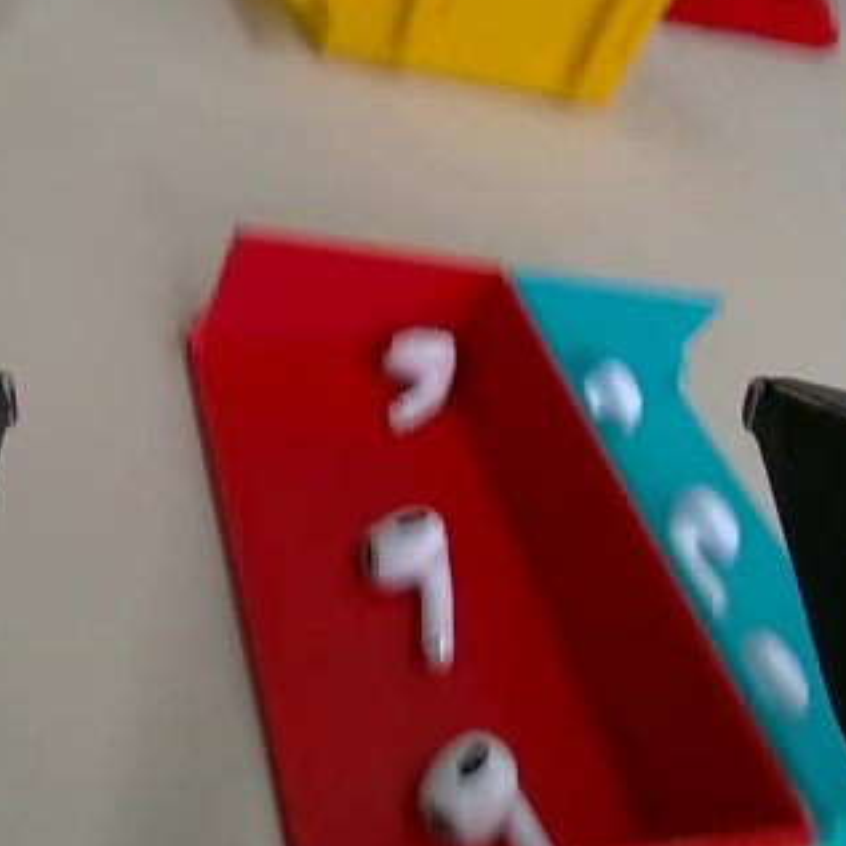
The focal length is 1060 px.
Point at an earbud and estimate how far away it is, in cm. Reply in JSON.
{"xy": [473, 804], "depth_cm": 19.8}
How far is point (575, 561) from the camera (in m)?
0.246
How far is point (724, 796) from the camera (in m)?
0.202
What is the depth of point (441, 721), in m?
0.218
